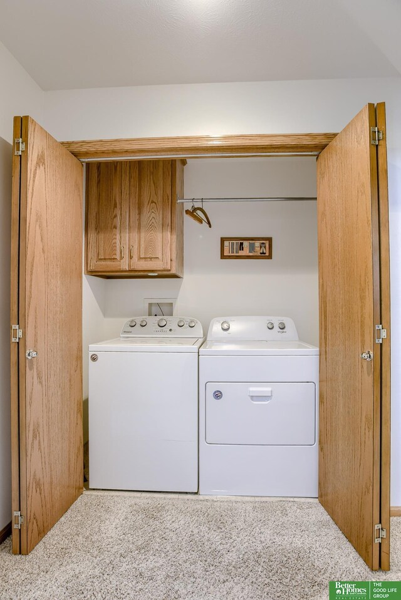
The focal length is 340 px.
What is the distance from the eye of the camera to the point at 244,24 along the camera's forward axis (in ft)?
5.20

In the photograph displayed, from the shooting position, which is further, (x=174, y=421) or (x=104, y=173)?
(x=104, y=173)

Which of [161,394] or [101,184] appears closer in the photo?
[161,394]

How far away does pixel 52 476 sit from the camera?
70.2 inches

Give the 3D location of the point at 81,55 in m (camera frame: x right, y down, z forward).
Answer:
(-0.63, -1.29, 1.80)

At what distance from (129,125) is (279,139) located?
2.86 feet

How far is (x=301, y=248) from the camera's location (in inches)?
114

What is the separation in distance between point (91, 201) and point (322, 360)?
201 cm

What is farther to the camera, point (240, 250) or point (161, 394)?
point (240, 250)

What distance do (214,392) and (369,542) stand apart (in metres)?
1.02

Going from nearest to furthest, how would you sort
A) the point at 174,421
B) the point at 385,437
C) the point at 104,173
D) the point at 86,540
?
the point at 385,437 → the point at 86,540 → the point at 174,421 → the point at 104,173

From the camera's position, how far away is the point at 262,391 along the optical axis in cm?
208

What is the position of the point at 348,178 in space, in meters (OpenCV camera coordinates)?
(0.71, -0.59, 1.65)

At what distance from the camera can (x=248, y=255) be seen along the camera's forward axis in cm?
290

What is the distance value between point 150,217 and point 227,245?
27.9 inches

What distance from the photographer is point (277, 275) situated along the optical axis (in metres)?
2.92

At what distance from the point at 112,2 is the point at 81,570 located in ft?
8.15

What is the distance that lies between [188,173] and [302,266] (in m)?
1.26

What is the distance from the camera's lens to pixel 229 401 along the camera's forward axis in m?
2.11

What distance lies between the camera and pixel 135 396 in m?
2.15

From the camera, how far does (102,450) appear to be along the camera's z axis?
2170 mm

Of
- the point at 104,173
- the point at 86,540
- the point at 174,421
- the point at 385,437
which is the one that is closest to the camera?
the point at 385,437

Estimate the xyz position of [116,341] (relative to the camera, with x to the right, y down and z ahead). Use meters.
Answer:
(-0.60, 0.30, 2.46)
